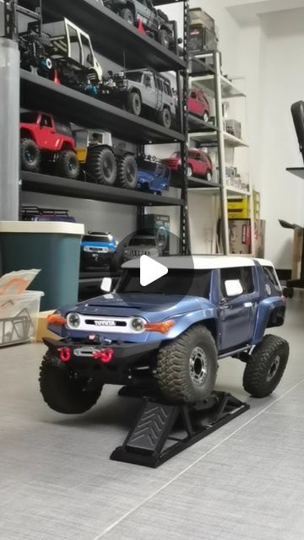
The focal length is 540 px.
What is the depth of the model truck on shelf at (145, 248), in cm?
307.4
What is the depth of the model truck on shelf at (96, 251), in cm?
348.0
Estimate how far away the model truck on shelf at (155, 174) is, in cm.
432.8
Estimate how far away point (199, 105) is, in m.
5.375
